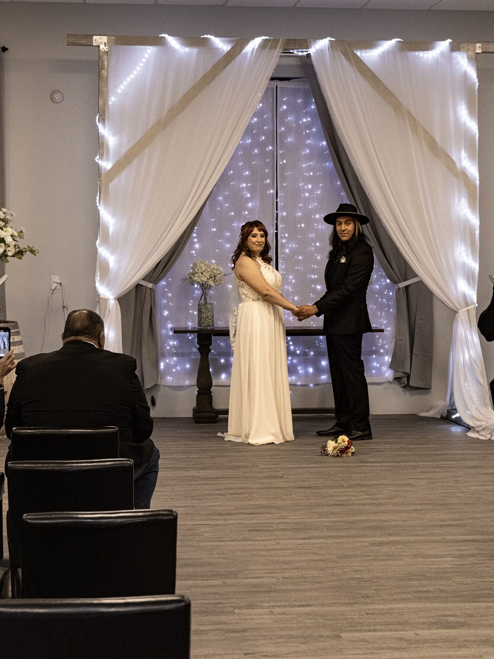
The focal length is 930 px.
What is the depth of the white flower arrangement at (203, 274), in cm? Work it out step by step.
Opposite edges: (187, 274), (224, 274)
Actual span ≈ 29.3 cm
Span in pixels = 224 - 187 = 37 px
Depth = focal length · actual span / span in pixels = 930 · 29.3 / 37 = 736.5 cm
